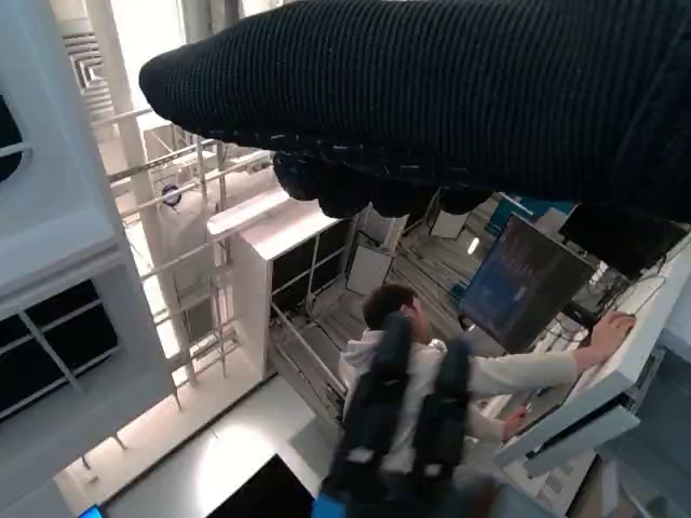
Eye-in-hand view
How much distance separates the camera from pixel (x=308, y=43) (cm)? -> 6.9 centimetres
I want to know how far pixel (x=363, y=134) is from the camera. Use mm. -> 70 millimetres
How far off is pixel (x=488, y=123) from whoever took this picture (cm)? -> 6.1 centimetres
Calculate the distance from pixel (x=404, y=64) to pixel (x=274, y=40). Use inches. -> 0.9 inches
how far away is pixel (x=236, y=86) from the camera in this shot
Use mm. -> 76 millimetres
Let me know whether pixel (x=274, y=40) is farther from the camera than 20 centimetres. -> No
